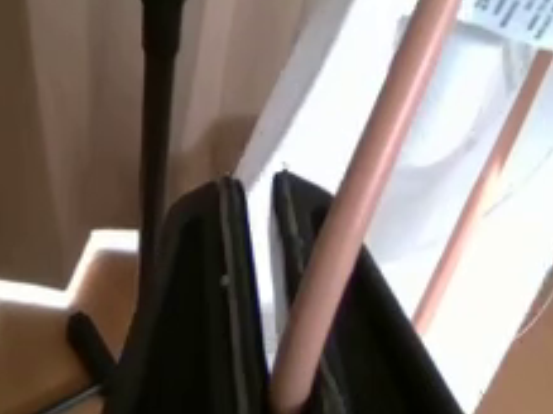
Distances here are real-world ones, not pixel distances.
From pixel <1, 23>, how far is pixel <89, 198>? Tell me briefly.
Pixel <1, 23> and pixel <89, 198> are 0.49 m apart.
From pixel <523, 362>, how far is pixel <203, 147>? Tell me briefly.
Pixel <523, 362> and pixel <203, 147> are 0.62 m apart.
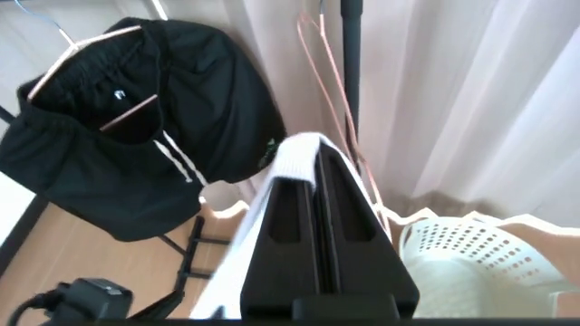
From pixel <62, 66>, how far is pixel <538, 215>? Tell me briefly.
Pixel <62, 66> and pixel <538, 215> are 1.58 m apart.
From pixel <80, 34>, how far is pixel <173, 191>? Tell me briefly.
Pixel <80, 34> and pixel <173, 191> are 0.44 m apart.
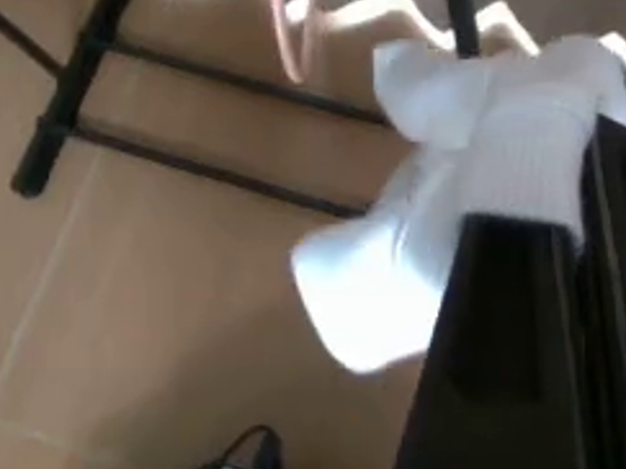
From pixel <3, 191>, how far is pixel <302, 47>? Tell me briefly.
Pixel <3, 191> and pixel <302, 47> are 0.55 m apart.
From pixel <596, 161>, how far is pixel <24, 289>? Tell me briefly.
Pixel <596, 161> and pixel <24, 289> are 1.48 m apart.
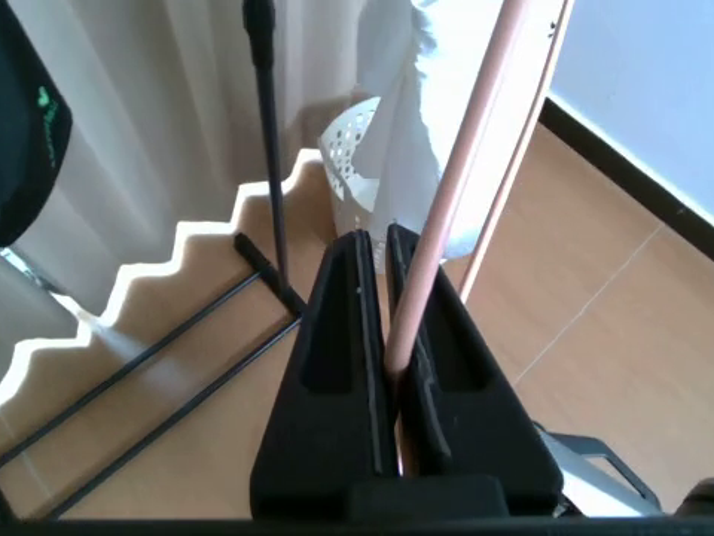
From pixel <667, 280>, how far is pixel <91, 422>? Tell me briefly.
Pixel <667, 280> and pixel <91, 422> are 1.54 m apart.
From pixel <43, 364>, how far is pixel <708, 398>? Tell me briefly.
Pixel <43, 364> and pixel <708, 398> are 1.62 m apart.
